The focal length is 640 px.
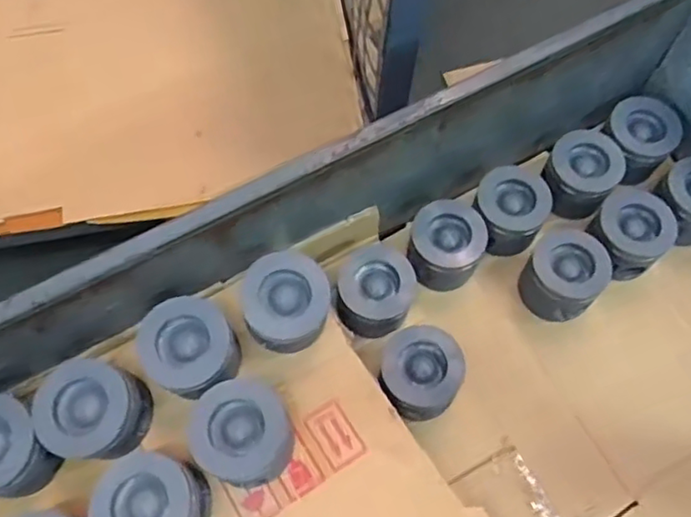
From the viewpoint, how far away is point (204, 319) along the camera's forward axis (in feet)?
2.036

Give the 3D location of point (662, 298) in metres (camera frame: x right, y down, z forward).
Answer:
(0.396, 0.051, 0.800)

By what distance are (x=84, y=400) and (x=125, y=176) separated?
62.9cm

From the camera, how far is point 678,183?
0.780m

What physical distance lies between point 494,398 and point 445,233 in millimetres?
202

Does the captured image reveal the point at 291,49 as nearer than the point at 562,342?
No

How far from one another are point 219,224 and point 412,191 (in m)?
0.265

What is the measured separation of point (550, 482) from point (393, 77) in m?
0.578

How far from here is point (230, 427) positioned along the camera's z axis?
1.942ft

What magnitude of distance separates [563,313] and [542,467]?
17.9cm

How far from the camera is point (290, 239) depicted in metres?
0.702

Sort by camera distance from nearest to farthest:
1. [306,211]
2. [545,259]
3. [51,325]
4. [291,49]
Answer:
[51,325] → [306,211] → [545,259] → [291,49]

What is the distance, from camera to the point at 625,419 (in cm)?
74.3

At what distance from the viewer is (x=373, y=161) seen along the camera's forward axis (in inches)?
25.90

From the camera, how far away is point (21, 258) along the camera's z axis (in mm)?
1269

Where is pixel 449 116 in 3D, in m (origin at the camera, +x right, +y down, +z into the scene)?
(0.107, -0.147, 0.662)

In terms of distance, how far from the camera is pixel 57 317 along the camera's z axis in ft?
1.975

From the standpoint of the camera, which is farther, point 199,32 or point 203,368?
point 199,32

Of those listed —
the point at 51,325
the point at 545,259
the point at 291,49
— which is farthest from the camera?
the point at 291,49

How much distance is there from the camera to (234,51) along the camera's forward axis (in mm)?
1346

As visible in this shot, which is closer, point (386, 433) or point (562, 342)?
point (386, 433)

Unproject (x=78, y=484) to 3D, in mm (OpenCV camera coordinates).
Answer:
(-268, 226, 641)

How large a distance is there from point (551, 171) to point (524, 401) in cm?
29.1
